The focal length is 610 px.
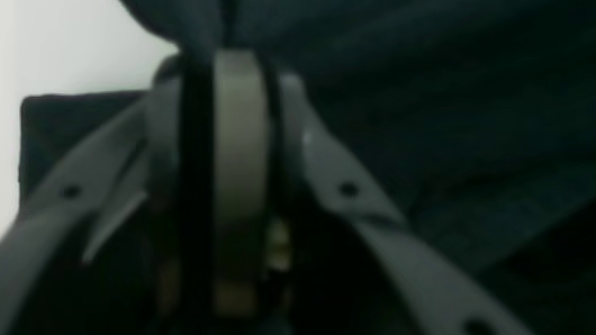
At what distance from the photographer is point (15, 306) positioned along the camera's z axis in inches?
2.47

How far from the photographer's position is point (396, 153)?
0.162 metres

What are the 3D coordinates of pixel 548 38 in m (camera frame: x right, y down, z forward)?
(0.059, -0.031, 0.154)

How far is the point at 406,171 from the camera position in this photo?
0.163m

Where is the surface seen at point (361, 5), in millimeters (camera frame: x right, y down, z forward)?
(15, -40, 153)

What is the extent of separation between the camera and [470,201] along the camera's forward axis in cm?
16.3

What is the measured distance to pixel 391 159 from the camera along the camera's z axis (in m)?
0.163

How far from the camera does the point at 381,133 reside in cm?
16.2

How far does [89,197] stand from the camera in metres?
0.084

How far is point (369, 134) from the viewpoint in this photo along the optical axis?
0.162m

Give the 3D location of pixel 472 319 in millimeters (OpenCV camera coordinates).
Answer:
(18, 16, 67)

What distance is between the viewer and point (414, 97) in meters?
0.159
